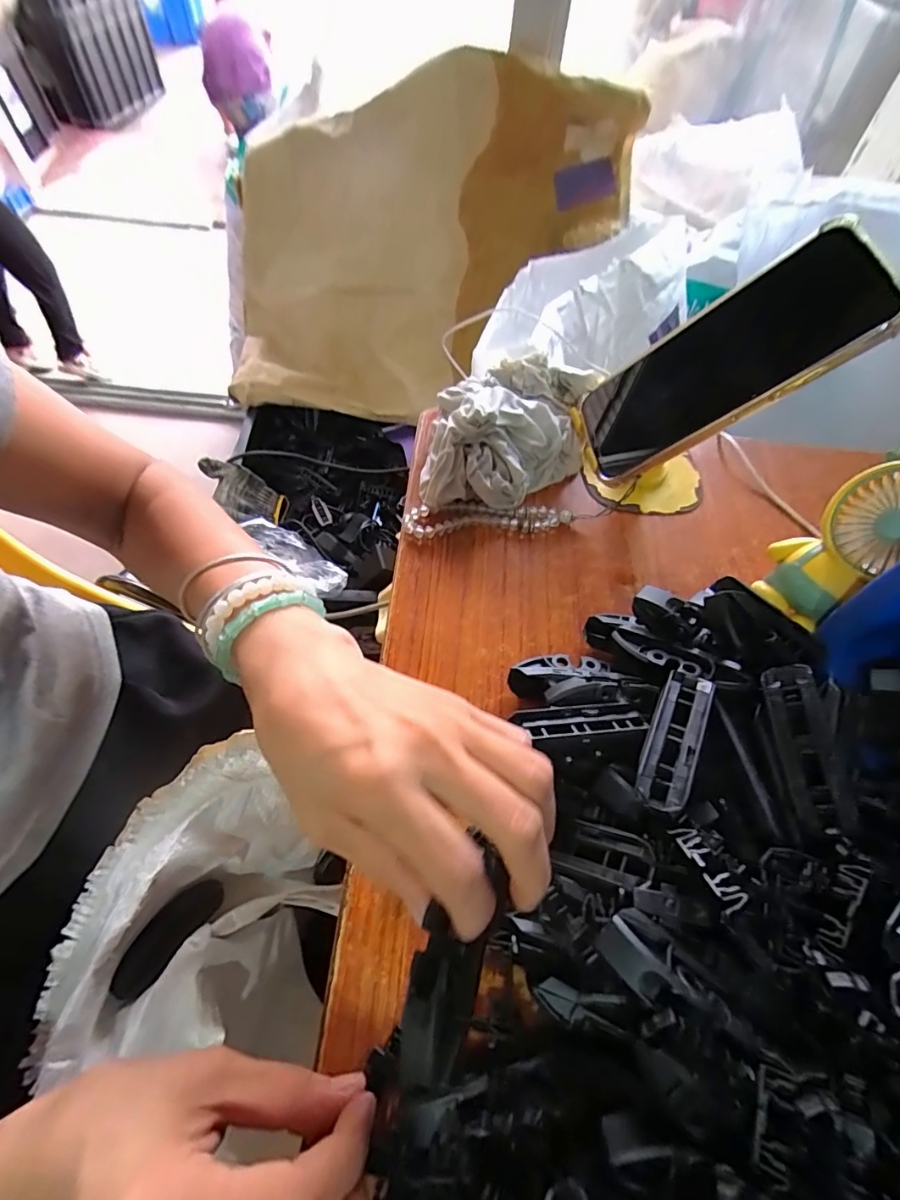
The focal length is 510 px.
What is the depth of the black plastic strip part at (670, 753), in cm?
23.2
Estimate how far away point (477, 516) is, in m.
0.349
